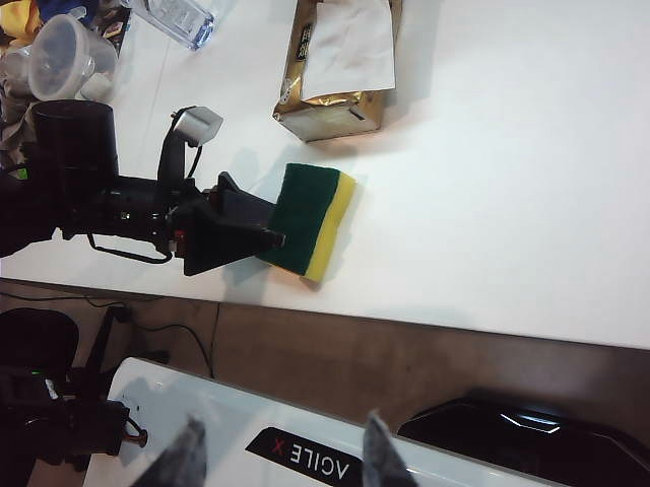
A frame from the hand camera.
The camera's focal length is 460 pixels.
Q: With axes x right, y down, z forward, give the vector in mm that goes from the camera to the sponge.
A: [-17, -36, 430]
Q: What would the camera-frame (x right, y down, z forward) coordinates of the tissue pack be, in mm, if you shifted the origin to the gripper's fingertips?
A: [11, -154, 333]
